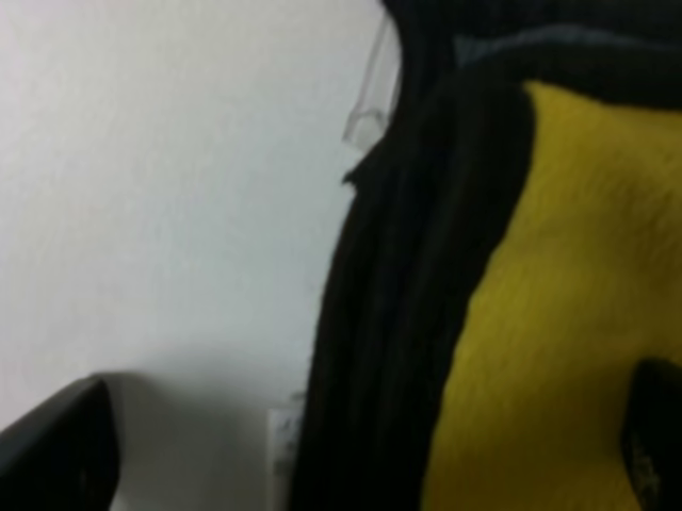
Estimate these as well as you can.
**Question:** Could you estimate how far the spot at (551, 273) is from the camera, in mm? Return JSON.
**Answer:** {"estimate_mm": 98}

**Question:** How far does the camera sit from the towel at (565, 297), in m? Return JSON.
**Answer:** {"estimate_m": 0.099}

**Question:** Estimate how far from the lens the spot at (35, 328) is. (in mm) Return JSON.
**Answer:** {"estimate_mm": 118}

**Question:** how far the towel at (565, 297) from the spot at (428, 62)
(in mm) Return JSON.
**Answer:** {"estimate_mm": 44}

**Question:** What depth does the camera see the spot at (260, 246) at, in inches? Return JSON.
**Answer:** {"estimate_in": 4.6}

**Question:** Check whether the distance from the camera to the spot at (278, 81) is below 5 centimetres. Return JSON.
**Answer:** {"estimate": false}

